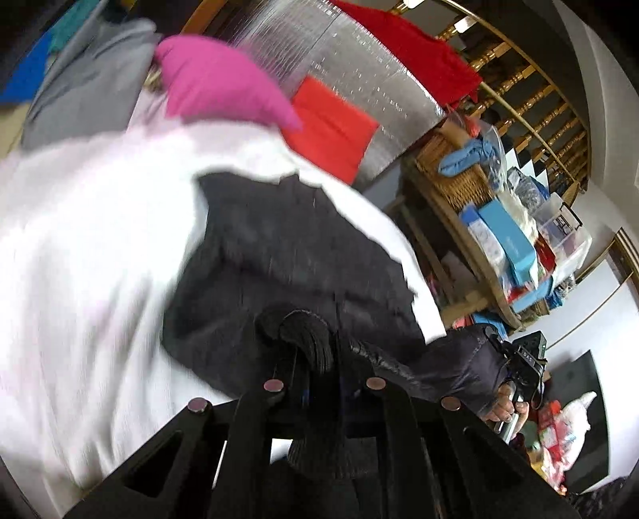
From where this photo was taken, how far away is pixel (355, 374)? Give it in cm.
8.4 cm.

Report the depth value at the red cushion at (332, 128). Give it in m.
0.875 m.

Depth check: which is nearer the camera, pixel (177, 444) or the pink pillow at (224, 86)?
Pixel (177, 444).

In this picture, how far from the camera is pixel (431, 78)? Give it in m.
0.788 m.

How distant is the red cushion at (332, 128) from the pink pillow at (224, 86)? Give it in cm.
60.6 cm.

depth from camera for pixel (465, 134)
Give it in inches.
30.0 in.

